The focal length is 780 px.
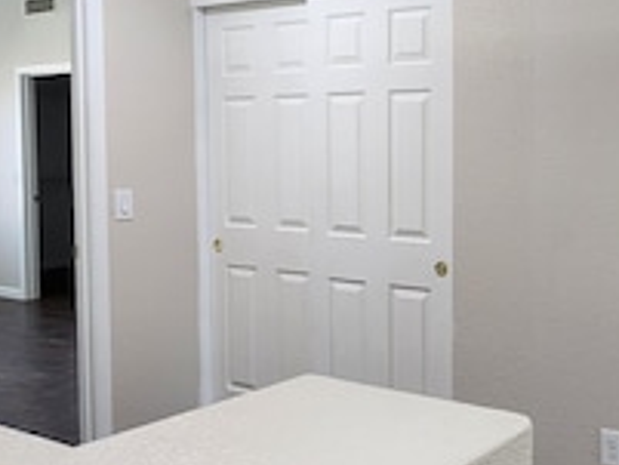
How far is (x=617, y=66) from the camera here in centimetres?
223

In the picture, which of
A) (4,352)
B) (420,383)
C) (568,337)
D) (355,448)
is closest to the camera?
(355,448)

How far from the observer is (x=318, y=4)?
3113mm

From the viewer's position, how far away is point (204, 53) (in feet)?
11.8

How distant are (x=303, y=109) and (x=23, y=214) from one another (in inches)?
183

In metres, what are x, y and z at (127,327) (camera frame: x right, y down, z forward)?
(-0.67, 0.38, 3.48)

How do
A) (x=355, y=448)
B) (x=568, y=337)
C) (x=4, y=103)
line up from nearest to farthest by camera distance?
(x=355, y=448)
(x=568, y=337)
(x=4, y=103)

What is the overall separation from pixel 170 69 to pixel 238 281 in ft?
3.11

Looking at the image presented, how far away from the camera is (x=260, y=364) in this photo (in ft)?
11.6

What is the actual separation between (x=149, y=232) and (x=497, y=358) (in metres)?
1.61

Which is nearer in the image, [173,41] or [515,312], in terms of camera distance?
[515,312]

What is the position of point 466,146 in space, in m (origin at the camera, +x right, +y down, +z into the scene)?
(0.55, -0.30, 2.66)

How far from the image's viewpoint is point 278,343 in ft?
11.4

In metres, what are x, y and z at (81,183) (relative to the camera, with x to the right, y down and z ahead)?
(-0.82, -0.20, 3.36)

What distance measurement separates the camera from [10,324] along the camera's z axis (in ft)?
21.1

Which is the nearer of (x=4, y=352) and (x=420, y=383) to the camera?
(x=420, y=383)

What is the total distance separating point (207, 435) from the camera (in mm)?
944

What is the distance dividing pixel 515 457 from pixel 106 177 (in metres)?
2.71

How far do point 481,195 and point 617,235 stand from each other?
521 mm

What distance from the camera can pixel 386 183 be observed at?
2961 mm

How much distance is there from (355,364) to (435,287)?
52 centimetres

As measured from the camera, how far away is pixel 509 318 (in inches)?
102

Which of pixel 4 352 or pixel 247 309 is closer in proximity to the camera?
pixel 247 309
